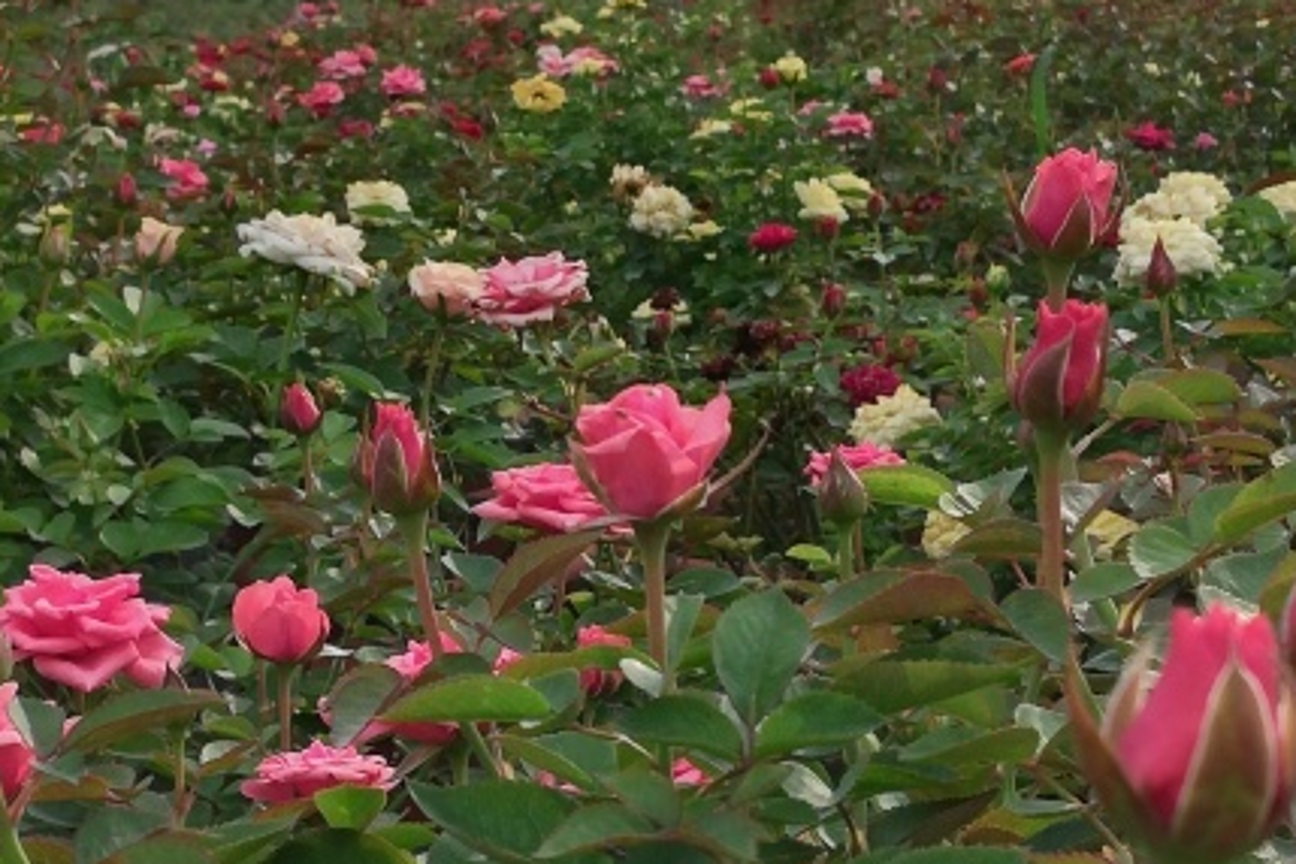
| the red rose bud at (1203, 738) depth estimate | 20.4 in |
